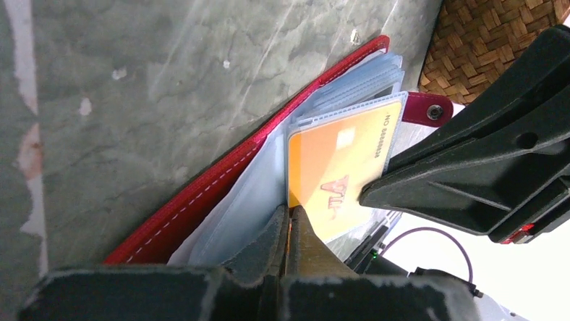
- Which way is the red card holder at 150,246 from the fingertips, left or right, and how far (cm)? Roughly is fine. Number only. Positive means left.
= 4
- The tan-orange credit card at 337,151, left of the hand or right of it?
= right
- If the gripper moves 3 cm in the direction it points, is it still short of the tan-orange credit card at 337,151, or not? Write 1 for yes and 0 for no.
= 0
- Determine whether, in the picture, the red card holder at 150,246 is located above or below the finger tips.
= below
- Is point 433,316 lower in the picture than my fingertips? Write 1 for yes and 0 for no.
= 1
